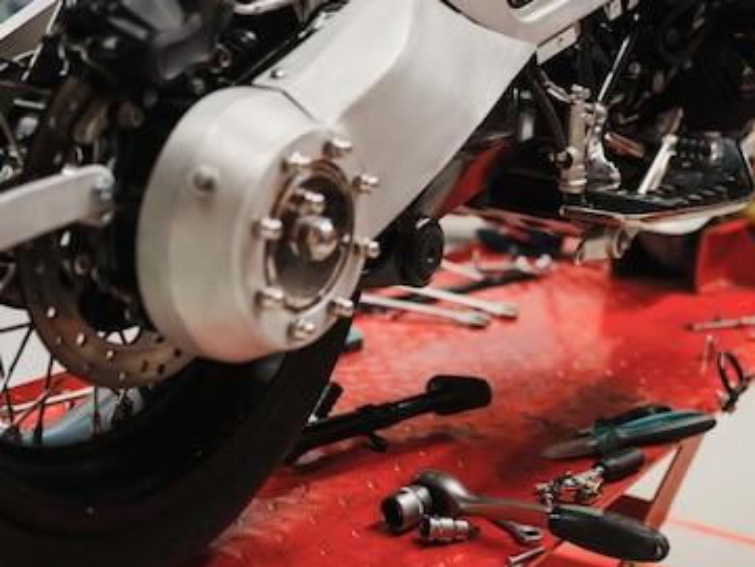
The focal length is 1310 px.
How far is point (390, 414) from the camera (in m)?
1.842
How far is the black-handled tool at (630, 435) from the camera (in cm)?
177.5
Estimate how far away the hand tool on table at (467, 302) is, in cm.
253.5
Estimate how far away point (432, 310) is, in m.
2.447
